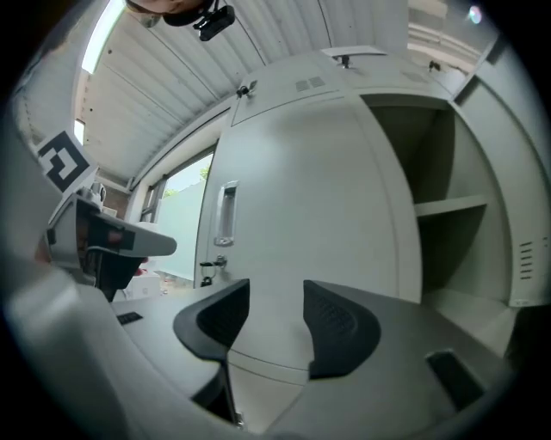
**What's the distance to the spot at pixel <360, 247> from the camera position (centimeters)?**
12.2

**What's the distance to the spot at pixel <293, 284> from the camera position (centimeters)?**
13.9

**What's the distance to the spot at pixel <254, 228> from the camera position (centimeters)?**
17.6

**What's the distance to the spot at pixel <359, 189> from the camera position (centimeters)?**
13.6

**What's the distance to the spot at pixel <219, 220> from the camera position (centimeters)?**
20.3

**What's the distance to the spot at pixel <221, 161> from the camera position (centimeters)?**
24.8

